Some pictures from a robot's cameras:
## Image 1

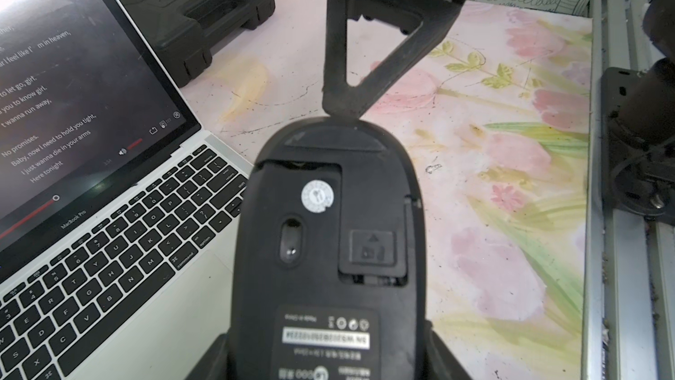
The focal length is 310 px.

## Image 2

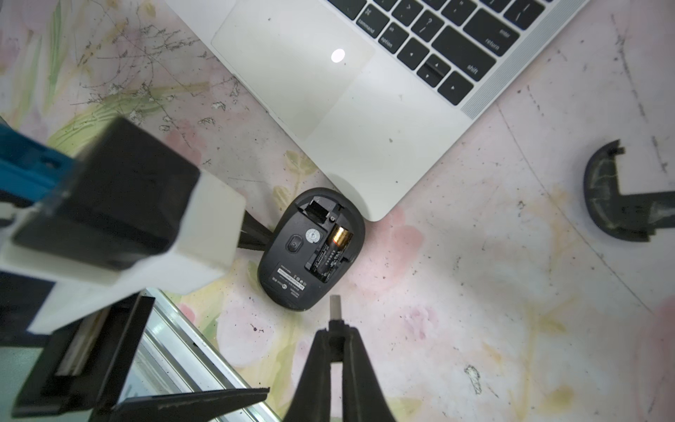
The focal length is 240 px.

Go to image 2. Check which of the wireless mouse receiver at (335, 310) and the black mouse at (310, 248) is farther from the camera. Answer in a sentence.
My answer is the black mouse.
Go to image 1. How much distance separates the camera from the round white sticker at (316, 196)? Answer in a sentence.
The camera is 9.4 cm from the round white sticker at (316, 196).
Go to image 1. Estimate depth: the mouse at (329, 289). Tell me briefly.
Somewhere near 8.4 cm.
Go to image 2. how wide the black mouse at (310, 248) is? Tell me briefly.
Roughly 5.9 cm.
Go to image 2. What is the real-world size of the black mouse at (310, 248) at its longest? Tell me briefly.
Around 9.4 cm long.
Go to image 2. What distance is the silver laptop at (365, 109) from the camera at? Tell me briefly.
17.7 cm or so.
